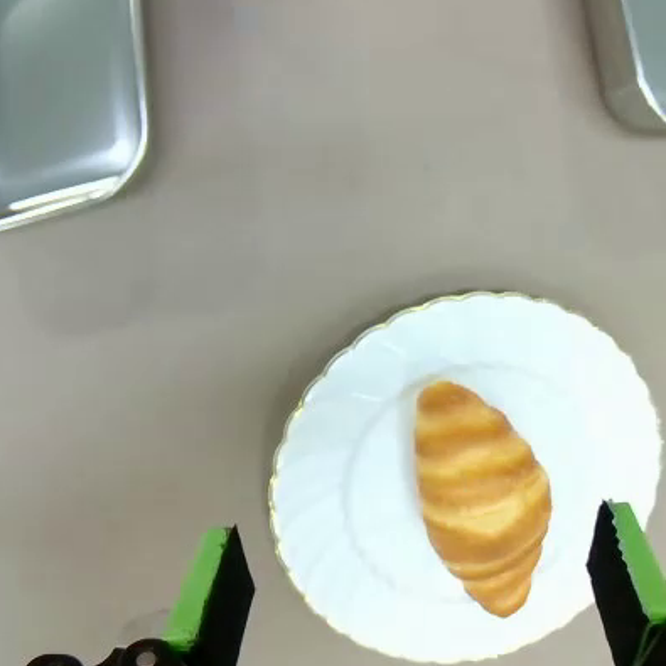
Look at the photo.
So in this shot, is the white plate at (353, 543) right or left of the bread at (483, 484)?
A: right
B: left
B
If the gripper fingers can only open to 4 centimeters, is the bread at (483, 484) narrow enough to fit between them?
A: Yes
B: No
B
